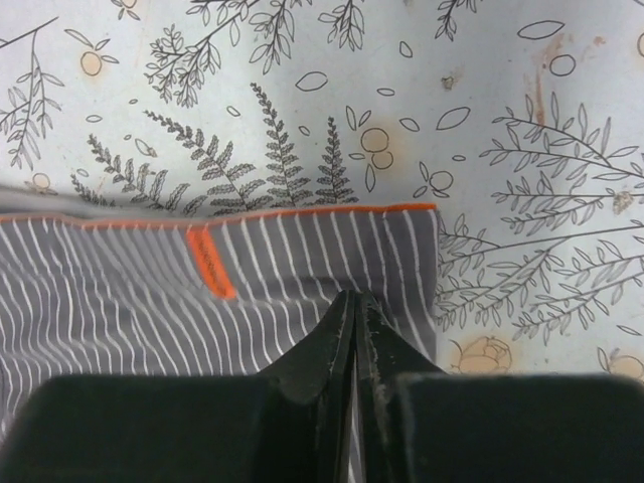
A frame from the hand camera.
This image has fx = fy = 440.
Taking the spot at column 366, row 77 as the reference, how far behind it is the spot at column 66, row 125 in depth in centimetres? approximately 4.1 centimeters
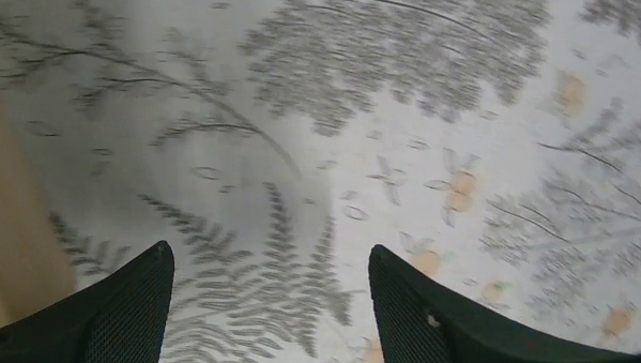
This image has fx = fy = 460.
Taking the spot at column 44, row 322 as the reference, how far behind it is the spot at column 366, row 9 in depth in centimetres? approximately 8.1 centimeters
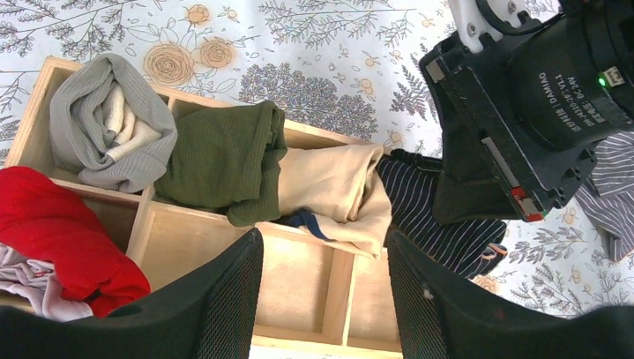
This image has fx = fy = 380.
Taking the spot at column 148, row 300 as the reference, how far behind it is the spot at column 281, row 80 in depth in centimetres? approximately 26.7 centimeters
